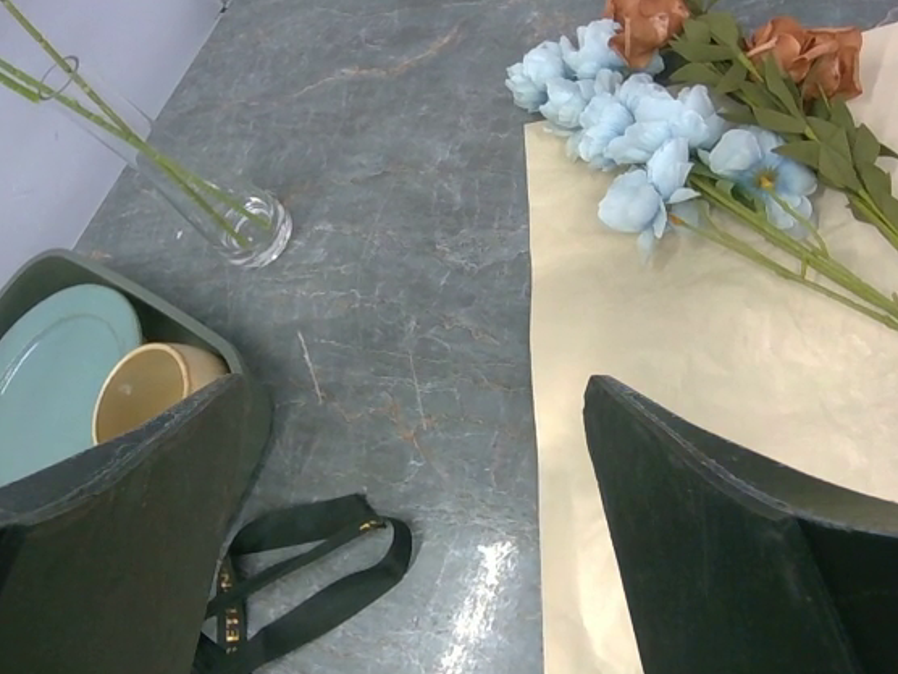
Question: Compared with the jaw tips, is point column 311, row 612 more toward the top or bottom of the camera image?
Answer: bottom

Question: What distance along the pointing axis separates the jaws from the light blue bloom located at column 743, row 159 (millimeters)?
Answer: 218 millimeters

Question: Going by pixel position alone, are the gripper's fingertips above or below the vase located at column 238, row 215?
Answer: below

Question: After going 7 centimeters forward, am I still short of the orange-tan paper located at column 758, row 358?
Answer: yes

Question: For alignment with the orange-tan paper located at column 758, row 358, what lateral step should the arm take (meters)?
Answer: 0.194 meters right

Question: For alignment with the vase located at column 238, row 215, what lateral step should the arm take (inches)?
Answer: 6.0 inches left

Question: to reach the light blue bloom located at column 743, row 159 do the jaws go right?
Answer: yes

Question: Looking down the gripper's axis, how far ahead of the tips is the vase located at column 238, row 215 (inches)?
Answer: 12.7 inches

